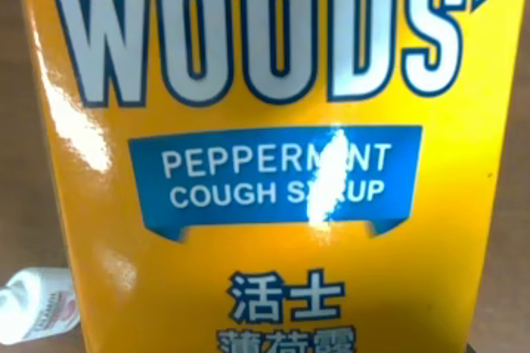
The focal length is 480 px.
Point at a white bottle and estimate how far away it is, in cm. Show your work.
Position in the image: (28, 310)
Edge pixels: (9, 281), (22, 340)
Size in pixels = √((22 - 9)² + (340 - 281)²) = 60 px
Actual size ≈ 4.9 cm
Depth = focal length × actual size / size in pixels = 480 × 4.9 / 60 = 39.2 cm
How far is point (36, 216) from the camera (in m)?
0.492
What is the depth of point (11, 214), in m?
0.496
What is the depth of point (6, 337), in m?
0.371
